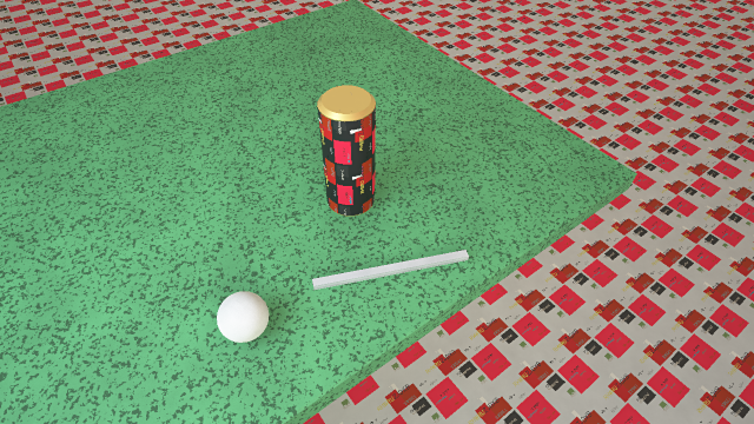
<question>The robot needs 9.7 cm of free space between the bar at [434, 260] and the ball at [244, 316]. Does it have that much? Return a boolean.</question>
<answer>false</answer>
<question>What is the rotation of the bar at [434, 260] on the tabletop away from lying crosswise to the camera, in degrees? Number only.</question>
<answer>13</answer>
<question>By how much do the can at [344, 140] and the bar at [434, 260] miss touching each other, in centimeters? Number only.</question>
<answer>7.2</answer>
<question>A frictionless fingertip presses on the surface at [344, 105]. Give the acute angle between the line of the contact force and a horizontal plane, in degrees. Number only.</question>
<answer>90</answer>
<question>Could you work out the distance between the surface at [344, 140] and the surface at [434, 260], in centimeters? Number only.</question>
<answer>14.6</answer>
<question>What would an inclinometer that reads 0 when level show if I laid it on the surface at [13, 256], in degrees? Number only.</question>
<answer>0</answer>
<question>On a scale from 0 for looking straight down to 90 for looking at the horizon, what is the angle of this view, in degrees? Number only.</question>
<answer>42</answer>
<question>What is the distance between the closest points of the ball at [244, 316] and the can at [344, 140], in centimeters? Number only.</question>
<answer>13.1</answer>
